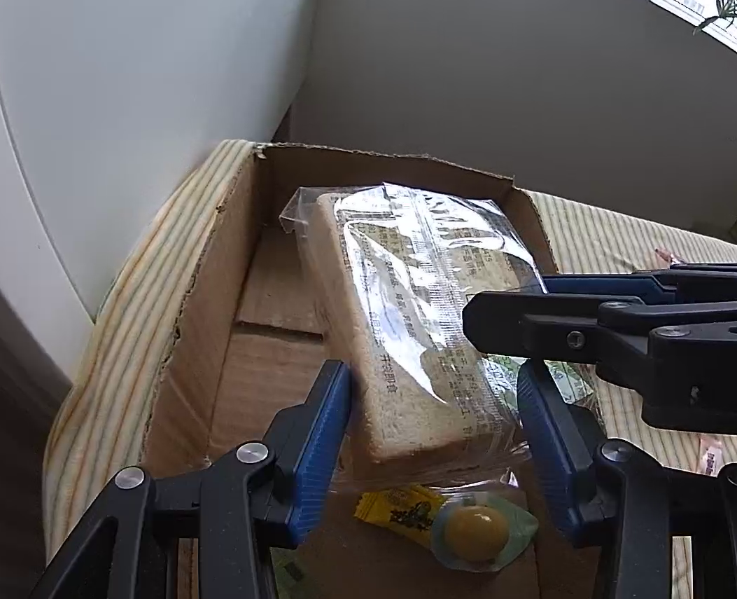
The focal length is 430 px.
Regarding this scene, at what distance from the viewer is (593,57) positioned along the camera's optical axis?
593mm

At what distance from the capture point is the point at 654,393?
0.062 meters

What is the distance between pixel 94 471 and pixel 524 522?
0.206 metres

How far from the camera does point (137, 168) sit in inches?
9.06

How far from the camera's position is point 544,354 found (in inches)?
4.10

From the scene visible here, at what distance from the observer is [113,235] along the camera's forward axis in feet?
0.713

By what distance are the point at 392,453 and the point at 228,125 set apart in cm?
36.7

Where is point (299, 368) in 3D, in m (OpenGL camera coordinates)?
(-0.036, -0.036, -0.221)

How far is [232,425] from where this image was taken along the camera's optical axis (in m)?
0.197

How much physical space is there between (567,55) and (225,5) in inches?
23.56

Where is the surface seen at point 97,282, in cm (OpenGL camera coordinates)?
(-15.3, 0.5, -20.7)

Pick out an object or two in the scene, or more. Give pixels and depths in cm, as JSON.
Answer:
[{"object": "yellow packet", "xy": [402, 515], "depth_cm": 16.7}, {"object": "yellow jelly cup", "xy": [479, 529], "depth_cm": 15.9}, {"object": "open cardboard box", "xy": [388, 165], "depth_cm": 24.8}]

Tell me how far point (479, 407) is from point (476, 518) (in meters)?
0.077

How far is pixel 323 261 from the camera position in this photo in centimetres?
14.6

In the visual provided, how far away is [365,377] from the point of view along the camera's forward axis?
0.120 metres

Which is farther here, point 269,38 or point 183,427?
point 269,38

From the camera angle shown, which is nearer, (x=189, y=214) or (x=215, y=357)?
(x=215, y=357)

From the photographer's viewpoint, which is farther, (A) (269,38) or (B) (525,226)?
(A) (269,38)
